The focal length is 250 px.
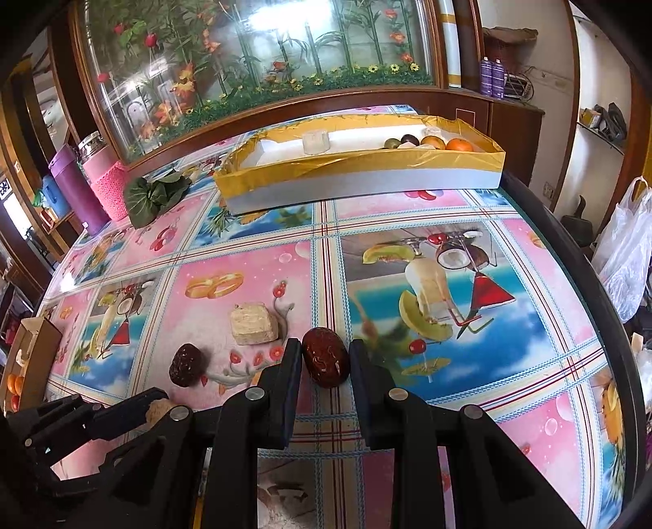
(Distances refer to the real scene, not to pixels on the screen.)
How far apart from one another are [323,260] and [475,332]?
0.111 meters

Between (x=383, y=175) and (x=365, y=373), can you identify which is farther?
(x=383, y=175)

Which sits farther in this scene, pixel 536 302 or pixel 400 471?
pixel 536 302

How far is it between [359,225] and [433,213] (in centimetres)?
6.5

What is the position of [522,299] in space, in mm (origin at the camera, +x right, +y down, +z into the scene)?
(130, 12, 124)

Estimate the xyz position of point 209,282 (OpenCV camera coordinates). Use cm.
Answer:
(-8.9, 0.1, 18.4)

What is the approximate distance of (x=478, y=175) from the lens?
193 mm

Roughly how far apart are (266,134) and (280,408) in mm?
376

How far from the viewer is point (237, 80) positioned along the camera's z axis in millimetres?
874

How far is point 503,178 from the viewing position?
200mm

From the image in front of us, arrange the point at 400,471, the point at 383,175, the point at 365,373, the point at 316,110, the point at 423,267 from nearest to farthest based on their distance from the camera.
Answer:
the point at 400,471 < the point at 365,373 < the point at 423,267 < the point at 383,175 < the point at 316,110

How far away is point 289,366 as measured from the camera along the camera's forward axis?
0.312 feet

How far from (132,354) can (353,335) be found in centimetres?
17.2

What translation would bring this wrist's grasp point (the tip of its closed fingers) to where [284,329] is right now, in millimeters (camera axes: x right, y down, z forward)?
(-24, -7, 17)

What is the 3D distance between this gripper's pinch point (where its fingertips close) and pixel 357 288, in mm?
46

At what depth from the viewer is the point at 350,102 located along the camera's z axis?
2.996ft

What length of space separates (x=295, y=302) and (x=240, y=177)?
0.127 m

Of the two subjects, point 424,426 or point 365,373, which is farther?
point 365,373

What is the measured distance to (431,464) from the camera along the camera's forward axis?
0.046m

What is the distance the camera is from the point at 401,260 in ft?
0.538

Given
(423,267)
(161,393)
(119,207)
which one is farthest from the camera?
(119,207)

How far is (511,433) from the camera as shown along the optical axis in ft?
0.258

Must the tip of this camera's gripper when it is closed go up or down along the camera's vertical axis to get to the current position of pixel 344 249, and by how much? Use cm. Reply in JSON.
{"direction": "up", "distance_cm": 5.9}

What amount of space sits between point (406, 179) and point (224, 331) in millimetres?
196

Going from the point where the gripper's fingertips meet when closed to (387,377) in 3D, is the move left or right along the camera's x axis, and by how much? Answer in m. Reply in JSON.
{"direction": "right", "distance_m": 0.024}

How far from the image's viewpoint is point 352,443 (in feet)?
0.321

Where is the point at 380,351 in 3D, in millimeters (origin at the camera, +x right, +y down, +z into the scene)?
(31, 38, 126)
